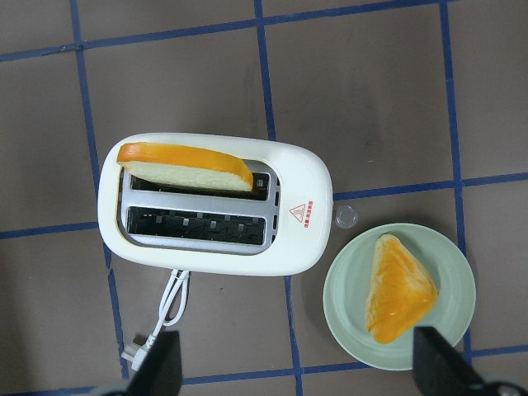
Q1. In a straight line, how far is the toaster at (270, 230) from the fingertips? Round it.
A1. 8 inches

